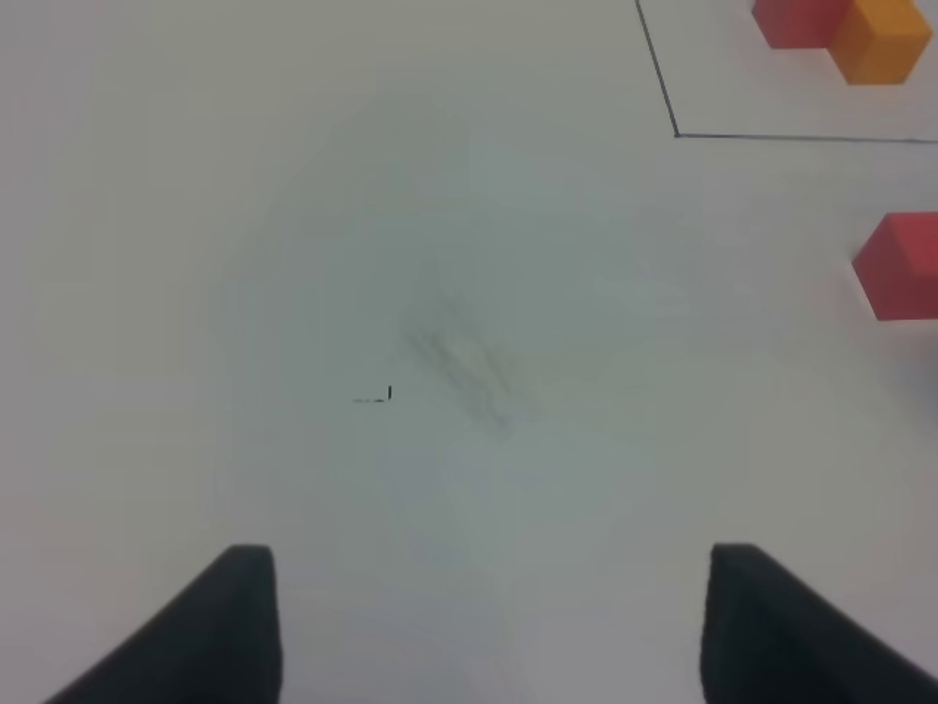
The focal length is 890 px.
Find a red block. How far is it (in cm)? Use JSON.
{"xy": [897, 263], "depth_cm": 46.3}
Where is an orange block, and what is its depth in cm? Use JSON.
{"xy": [881, 40], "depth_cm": 57.5}
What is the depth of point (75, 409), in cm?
40.8
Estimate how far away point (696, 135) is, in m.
0.557
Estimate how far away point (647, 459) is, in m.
0.416
